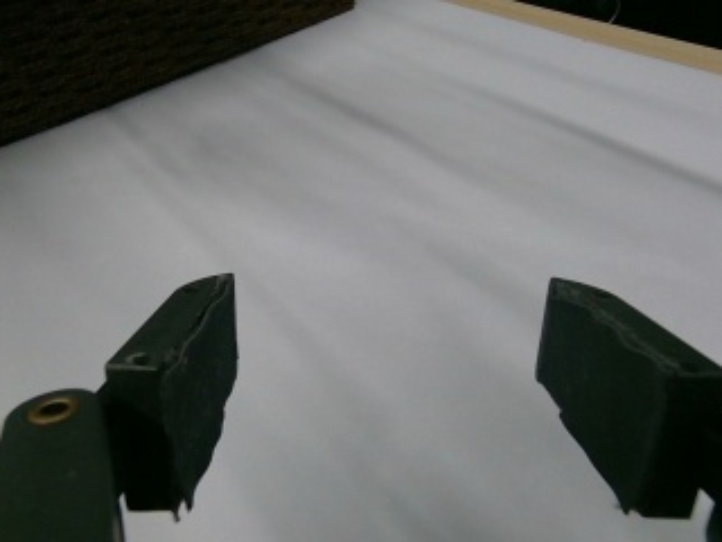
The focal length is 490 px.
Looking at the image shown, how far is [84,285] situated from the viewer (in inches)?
9.61

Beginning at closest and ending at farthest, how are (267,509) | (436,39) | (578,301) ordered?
(578,301) < (267,509) < (436,39)

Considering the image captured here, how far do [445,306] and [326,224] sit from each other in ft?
0.268

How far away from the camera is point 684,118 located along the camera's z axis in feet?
1.049

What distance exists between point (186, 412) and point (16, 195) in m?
0.304

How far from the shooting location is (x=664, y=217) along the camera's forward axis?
0.257 meters

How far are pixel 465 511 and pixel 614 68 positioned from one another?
1.132ft

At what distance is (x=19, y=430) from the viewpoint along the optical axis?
0.060 meters

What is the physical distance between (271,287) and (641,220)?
19.1 centimetres

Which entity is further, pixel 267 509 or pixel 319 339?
pixel 319 339

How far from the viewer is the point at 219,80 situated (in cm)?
39.3

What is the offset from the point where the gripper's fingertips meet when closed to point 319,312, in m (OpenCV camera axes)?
(-0.023, 0.013, 0.112)

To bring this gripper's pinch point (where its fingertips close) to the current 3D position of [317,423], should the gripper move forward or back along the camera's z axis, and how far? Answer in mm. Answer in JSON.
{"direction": "forward", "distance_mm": 75}

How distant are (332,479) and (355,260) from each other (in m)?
0.108

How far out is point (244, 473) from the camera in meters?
0.176

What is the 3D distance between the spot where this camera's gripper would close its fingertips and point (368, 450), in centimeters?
9.0

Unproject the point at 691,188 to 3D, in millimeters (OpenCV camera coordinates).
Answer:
(179, -45, 272)

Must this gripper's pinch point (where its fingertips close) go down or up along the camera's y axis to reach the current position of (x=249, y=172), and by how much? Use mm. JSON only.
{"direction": "up", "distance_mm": 67}

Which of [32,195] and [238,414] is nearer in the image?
[238,414]

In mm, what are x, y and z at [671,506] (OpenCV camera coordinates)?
(46, 35, 75)

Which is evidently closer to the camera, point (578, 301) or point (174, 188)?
point (578, 301)

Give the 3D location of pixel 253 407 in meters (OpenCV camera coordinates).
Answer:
(-0.043, 0.054, 0.194)

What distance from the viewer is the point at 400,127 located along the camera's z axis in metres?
0.330

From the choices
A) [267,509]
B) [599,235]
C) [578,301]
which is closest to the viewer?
[578,301]

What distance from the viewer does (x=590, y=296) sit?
0.094m

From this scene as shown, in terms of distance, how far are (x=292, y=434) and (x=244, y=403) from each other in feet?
0.080

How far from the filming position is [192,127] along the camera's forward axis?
0.344 metres
